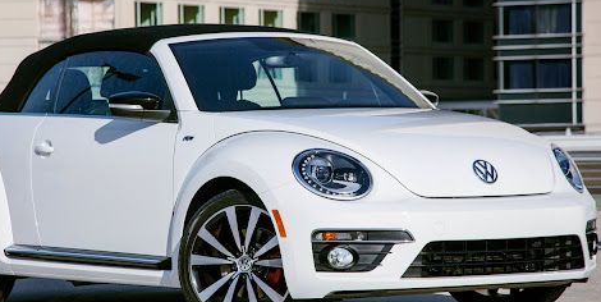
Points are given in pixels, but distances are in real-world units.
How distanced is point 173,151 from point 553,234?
1.90 metres

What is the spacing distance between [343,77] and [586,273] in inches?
69.8

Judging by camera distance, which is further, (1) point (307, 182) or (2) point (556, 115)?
(2) point (556, 115)

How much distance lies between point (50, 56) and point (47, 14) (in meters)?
66.1

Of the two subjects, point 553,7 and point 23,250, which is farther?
point 553,7

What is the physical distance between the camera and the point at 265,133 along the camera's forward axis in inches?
280

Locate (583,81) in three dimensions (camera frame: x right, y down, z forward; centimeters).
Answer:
(1208, -297, 6509)

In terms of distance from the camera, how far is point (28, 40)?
7429cm

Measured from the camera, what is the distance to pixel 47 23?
74079 mm

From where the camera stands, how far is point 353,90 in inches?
323

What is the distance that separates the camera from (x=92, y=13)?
72899mm

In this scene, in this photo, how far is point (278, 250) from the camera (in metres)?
6.94

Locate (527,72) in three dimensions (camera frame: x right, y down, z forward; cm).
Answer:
(974, -338, 6547)

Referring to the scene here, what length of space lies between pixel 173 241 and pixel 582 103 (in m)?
58.9

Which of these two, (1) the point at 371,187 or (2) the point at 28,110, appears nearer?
(1) the point at 371,187

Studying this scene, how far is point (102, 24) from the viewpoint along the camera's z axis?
7303 centimetres

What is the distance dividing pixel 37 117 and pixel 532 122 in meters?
57.2

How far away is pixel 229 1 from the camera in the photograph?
77215 mm

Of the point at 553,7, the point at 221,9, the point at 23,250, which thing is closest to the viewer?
the point at 23,250

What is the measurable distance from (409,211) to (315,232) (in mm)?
430

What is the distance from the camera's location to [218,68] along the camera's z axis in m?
7.84

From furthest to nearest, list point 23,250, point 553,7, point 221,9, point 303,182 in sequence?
point 221,9
point 553,7
point 23,250
point 303,182

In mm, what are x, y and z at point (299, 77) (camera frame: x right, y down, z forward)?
(-3, -370, 7629)
